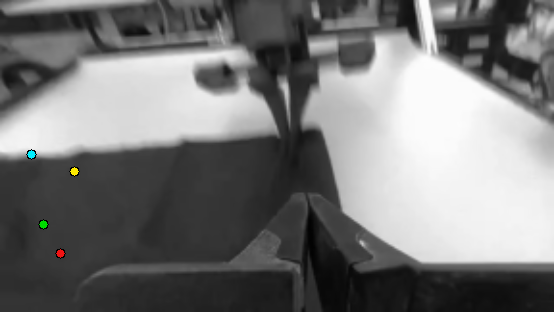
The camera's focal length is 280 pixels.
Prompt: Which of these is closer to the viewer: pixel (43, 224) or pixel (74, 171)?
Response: pixel (43, 224)

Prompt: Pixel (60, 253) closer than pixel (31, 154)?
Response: yes

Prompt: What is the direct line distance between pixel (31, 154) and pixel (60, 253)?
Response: 194 millimeters

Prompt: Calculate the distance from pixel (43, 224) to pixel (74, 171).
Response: 81 millimeters

